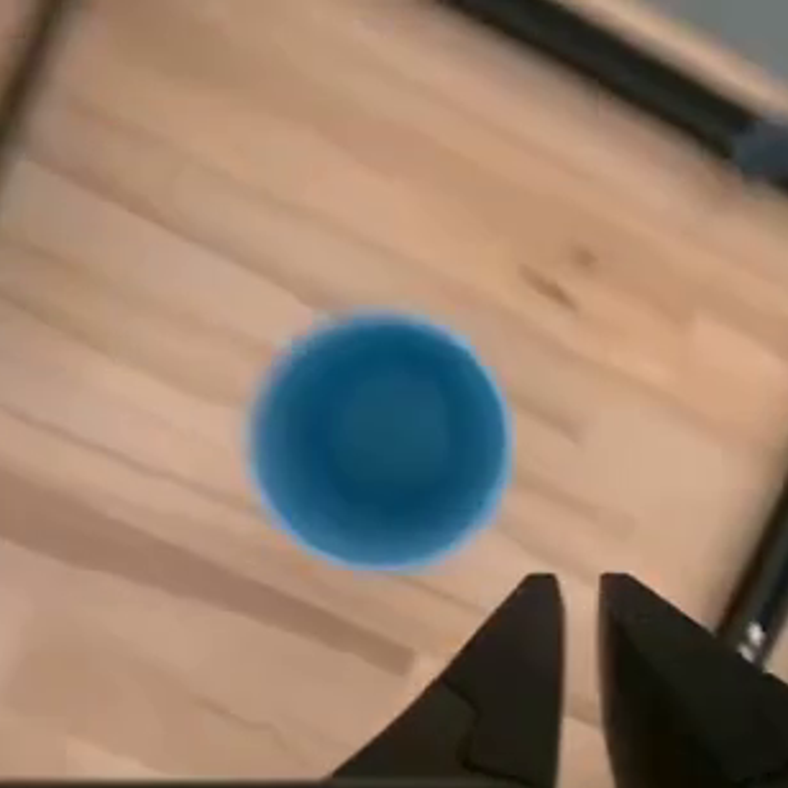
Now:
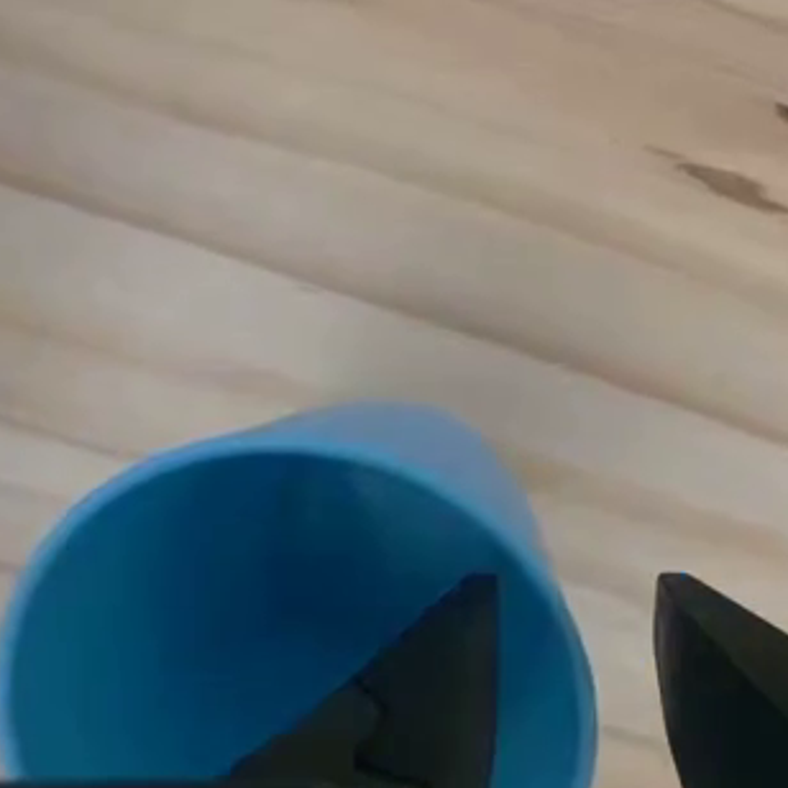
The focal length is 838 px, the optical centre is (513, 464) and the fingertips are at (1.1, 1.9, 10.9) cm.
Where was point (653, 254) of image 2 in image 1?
[500, 317]
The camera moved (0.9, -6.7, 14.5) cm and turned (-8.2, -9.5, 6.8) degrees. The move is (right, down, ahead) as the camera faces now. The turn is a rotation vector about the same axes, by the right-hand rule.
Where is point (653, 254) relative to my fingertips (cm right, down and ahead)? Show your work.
Match in image 1: (500, 317)
Lens distortion: small
Corrected for the turn = (500, 317) rotated by (8.2, 9.5, -6.8) degrees = (616, 181)
Disparity in y = 181 − 254 = -73 px
Pixels from centre = 181 − 464 = -283 px
Depth = (focal length × move down − pixels from centre × move ahead) / disparity = (838 × (-6.7) − (-283) × 14.5) / (-73) = (-5614.6 − (-4103.5)) / (-73) = -1511.1 / (-73) = 20.7 cm
Right of the camera = (x − centre x) × depth / focal length = (653 − 513) × 20.7 / 838 = 3.5 cm
Down from the camera = (y − centre y) × depth / focal length = (254 − 464) × 20.7 / 838 = -5.2 cm
Offset = (right, down, depth) − fingertips = (3.5, -5.2, 20.7) − (1.1, 1.9, 10.9) = (2.4, -7.1, 9.8) cm
Would the fingertips close on that exact spot? no
